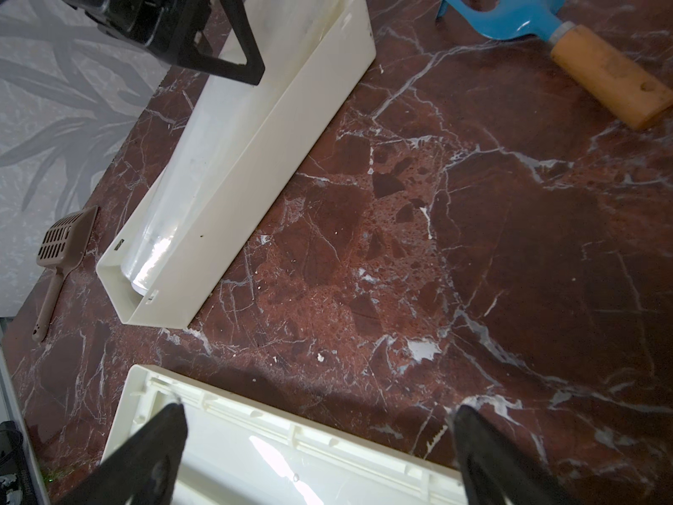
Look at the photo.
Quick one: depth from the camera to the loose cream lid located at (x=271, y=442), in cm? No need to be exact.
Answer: 21
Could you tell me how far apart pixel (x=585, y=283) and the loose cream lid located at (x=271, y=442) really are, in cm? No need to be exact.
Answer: 24
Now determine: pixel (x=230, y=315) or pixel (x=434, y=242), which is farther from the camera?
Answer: pixel (x=230, y=315)
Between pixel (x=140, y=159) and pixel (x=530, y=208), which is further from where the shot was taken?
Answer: pixel (x=140, y=159)
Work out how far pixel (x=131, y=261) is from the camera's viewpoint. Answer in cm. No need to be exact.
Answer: 24
